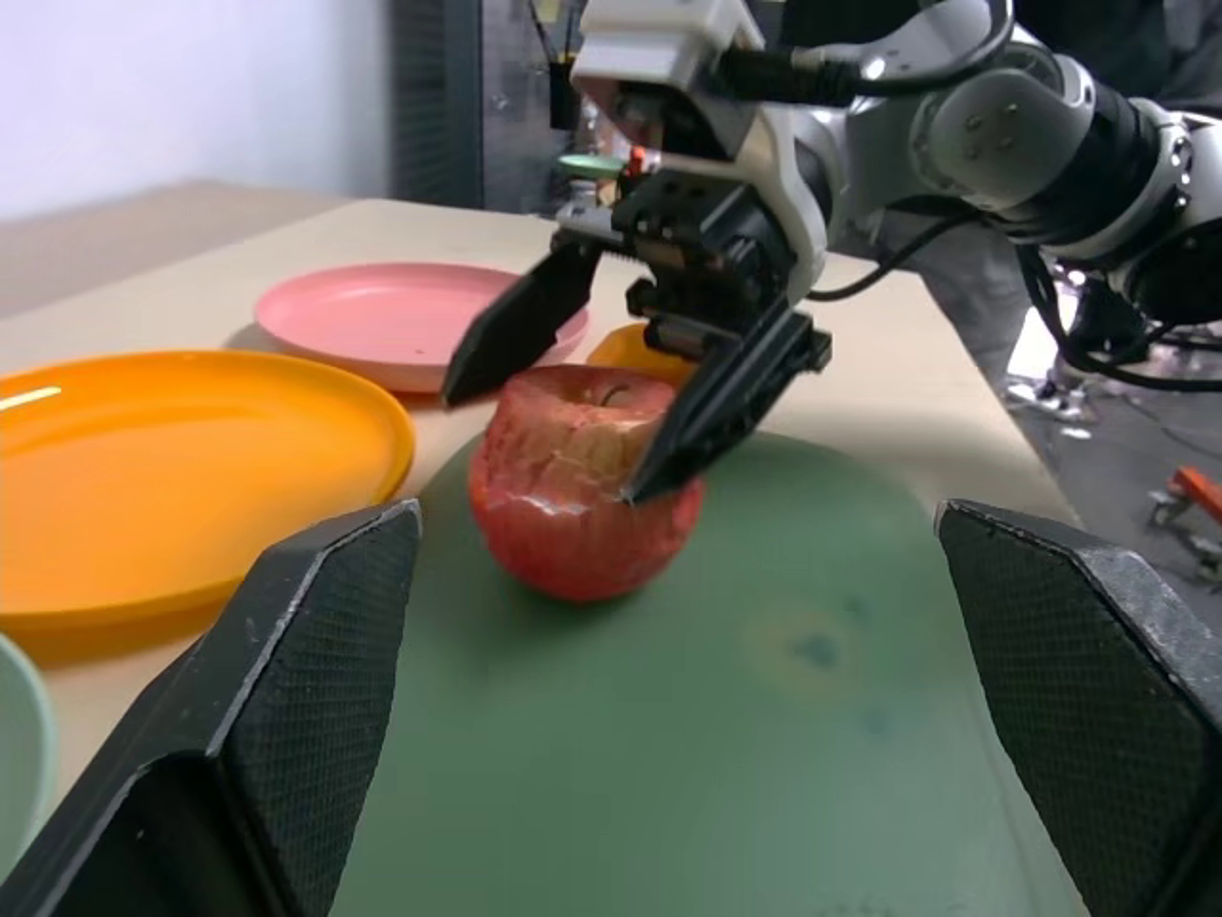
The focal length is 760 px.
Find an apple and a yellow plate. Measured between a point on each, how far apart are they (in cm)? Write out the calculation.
Apple: pixel (569, 428), depth ≈ 22.3 cm
Yellow plate: pixel (155, 469), depth ≈ 30.6 cm
Offset in the image plane ≈ 17.5 cm
Depth offset = 30.6 − 22.3 = 8.3 cm
Distance = √(offset in the image plane² + depth offset²) = √(17.5² + 8.3²) = 19.4 cm
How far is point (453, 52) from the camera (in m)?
1.079
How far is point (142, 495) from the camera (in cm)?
28.9
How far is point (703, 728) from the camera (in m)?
0.210
